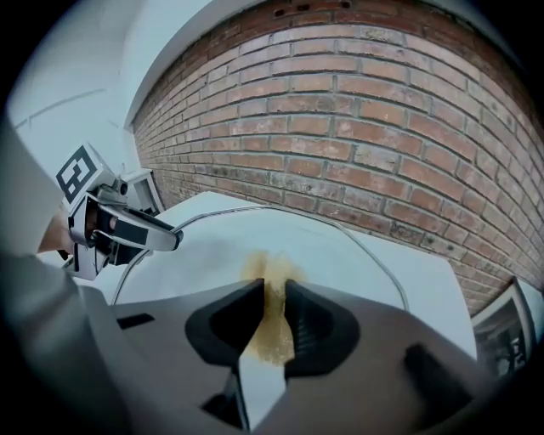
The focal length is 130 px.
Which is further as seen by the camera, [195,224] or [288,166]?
[288,166]

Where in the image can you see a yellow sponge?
(270, 319)

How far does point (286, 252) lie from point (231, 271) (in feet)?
0.332

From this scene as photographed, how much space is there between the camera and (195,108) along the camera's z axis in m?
0.439

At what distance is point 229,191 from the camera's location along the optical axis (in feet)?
1.915

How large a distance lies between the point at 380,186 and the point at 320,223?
0.665ft

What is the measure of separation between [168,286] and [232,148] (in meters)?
0.487

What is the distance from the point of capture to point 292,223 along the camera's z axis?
30.0 centimetres

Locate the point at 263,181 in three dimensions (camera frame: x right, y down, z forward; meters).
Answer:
(-0.035, -0.133, 0.463)

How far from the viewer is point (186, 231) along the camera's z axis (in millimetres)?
274

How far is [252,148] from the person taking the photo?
418 millimetres

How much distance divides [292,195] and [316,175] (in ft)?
0.353

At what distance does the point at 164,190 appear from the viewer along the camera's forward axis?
42.86 inches

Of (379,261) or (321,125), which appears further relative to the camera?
(321,125)

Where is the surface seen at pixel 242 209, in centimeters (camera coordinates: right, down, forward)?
(-8.6, -2.3, 35.2)

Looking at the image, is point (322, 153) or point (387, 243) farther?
point (322, 153)

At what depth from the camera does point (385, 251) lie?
0.712 feet

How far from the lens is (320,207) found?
0.405 meters
